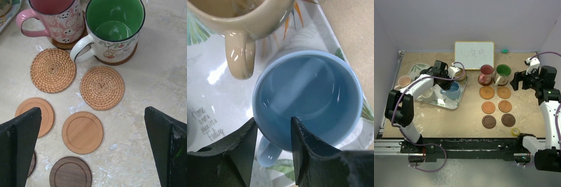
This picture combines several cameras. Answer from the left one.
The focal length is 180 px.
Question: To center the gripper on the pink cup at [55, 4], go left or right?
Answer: left

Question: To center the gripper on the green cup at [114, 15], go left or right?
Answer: right

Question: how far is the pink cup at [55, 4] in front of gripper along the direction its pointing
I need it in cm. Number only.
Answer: 26.7

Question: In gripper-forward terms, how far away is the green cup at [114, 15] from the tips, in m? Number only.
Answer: 0.278

